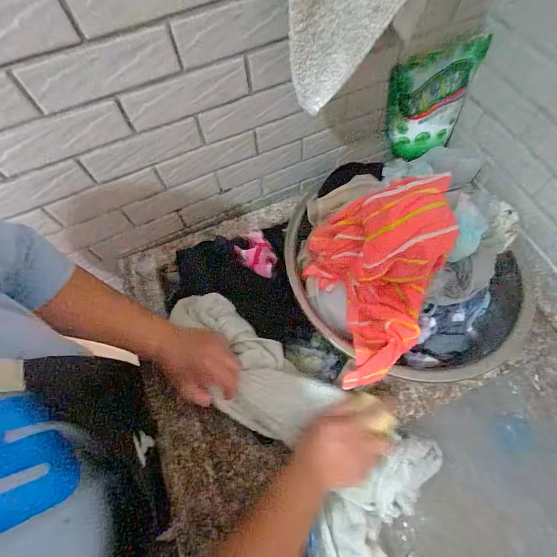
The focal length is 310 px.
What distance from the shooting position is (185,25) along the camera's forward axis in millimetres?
307

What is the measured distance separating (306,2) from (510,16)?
0.338 m

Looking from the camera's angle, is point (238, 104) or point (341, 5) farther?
point (238, 104)

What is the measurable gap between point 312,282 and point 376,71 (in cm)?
31.2

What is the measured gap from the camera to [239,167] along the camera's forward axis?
495mm

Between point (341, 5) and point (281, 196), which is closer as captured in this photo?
point (341, 5)

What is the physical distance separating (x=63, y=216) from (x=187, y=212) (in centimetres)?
17.4

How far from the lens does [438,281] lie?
0.422 m

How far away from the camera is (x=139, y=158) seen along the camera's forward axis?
40.4 centimetres

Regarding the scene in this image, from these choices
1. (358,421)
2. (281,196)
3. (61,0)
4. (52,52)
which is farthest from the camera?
(281,196)

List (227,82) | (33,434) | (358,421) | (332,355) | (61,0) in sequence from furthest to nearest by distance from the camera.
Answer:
1. (332,355)
2. (358,421)
3. (227,82)
4. (61,0)
5. (33,434)

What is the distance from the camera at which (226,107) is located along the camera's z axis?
40.0 cm

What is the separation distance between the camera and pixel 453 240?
1.196ft

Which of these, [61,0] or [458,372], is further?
[458,372]

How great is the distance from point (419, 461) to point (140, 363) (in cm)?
45.0

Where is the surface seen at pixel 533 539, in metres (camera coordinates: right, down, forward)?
(0.395, 0.403, 0.484)

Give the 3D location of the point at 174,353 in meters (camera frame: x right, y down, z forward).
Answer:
(-0.136, 0.098, 0.410)

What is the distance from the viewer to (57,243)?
0.451 meters

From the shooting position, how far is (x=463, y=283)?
0.423m

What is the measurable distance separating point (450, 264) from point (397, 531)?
16.36 inches

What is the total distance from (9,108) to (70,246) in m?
0.207

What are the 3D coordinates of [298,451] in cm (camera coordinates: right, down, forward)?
(2.6, 22.6, 40.8)

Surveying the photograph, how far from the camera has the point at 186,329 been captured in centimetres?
42.6
